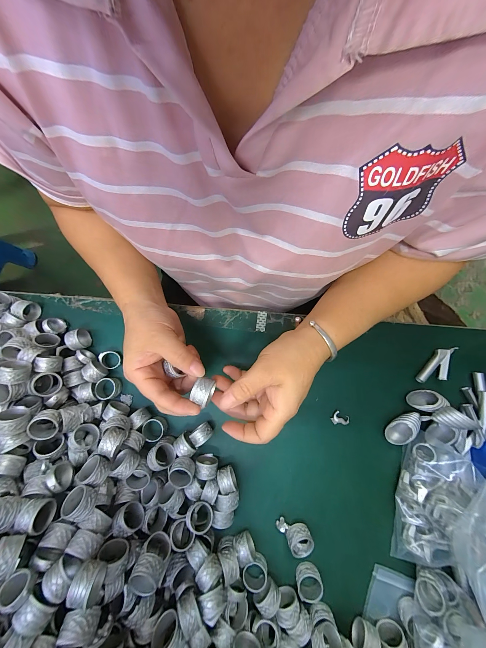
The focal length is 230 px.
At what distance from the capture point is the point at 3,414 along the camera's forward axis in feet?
0.784

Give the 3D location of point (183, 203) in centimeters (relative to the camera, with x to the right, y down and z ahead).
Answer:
(-5.0, -10.0, 19.1)

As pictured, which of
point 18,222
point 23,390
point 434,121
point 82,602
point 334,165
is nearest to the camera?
point 434,121

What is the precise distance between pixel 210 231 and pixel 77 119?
109 mm

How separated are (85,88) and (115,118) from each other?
17mm

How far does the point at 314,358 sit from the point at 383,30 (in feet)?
0.612

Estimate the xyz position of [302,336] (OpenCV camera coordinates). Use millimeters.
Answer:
(55, 12, 214)

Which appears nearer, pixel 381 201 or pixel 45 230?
pixel 381 201

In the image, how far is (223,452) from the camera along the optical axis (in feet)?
0.971

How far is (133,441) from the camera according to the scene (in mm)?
272

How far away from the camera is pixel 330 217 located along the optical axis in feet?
0.540

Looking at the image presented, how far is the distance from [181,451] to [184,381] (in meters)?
0.092

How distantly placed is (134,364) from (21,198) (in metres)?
1.514

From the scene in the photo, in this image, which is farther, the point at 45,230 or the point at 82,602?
the point at 45,230

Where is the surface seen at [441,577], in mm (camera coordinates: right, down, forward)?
(216, 276, 249)

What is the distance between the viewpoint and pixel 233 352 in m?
0.318

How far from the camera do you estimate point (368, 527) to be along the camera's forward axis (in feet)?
0.888

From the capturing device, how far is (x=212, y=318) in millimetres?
323

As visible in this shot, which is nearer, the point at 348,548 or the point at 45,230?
the point at 348,548

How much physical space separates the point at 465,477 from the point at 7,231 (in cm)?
168.3

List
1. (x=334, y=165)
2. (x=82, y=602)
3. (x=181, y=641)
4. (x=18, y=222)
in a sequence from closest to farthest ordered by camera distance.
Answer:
1. (x=334, y=165)
2. (x=82, y=602)
3. (x=181, y=641)
4. (x=18, y=222)

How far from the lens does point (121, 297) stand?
9.75 inches

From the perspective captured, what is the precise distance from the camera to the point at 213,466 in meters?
0.275
